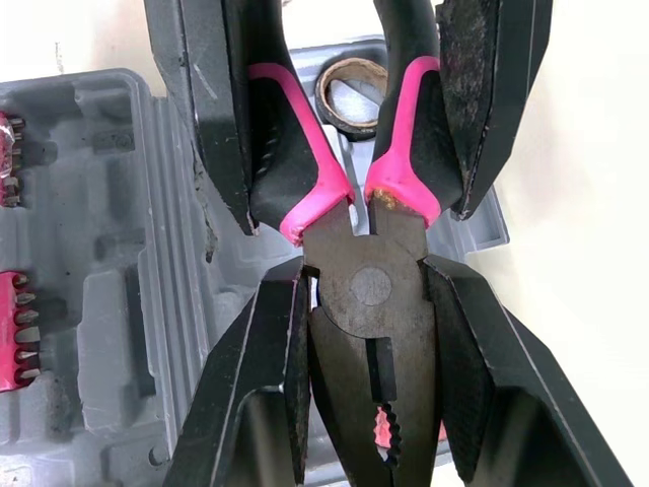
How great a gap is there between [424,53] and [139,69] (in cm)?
18.7

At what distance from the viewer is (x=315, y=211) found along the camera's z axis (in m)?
0.08

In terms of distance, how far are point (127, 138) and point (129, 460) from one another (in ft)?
0.49

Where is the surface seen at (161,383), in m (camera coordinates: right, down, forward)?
(-0.069, 0.058, 0.166)

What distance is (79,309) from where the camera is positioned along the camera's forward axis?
0.18 m

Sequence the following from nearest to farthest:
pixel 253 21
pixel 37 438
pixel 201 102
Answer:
pixel 201 102, pixel 253 21, pixel 37 438

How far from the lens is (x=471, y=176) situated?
3.21 inches

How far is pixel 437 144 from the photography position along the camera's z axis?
8.5 cm

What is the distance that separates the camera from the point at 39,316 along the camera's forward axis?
16.9 cm

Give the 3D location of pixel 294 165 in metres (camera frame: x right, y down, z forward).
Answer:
(-0.006, -0.016, 0.083)

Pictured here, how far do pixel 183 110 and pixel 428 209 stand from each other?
52mm

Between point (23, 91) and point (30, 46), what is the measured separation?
0.184 ft

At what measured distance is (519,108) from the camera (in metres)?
0.07

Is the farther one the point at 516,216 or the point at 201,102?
the point at 516,216

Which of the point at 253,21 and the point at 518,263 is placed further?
the point at 518,263

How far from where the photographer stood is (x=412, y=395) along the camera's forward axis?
73 millimetres

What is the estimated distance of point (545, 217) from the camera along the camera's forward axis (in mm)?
215
